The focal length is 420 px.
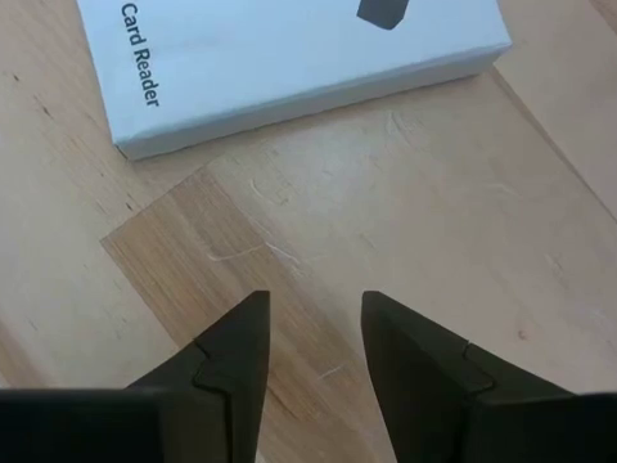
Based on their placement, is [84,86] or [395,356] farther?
[84,86]

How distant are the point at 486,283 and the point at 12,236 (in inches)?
5.31

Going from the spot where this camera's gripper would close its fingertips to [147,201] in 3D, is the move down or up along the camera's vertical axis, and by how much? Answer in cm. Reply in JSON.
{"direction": "up", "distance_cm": 2.7}

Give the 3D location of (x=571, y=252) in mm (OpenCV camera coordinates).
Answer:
(80, 7, 133)

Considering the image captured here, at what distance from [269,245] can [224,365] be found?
0.056m

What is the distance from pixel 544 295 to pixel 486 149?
47 mm

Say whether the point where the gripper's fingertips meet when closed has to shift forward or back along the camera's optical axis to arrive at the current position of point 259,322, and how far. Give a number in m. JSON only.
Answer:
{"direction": "back", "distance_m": 0.025}

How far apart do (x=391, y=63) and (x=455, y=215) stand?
4.8 cm

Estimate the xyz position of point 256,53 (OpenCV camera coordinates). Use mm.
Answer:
(-14, -46, 108)

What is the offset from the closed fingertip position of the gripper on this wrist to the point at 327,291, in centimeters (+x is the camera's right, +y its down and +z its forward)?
(0.3, -0.2, 1.0)

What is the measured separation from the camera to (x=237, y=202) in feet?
0.387

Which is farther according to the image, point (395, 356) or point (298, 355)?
point (298, 355)

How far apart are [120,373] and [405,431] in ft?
0.241

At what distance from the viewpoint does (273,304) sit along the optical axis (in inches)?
4.58

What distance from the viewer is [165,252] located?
0.113 meters

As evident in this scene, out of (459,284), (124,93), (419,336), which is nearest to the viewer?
(419,336)

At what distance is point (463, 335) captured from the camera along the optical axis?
0.125 meters

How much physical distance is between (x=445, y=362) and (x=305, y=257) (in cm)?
5.7

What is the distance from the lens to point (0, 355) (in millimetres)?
102

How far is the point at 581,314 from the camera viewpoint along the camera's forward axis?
0.432 ft

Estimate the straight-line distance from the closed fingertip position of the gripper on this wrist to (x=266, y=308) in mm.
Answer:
20

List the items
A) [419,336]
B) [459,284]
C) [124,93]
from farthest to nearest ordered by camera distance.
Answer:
[459,284], [124,93], [419,336]

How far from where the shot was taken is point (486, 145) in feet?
0.436

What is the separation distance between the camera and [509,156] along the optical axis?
13.4cm

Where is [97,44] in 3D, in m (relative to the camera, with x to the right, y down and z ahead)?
(-0.053, -0.047, 0.101)

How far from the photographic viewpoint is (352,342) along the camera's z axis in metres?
0.119

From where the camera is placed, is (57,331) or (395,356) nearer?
(395,356)
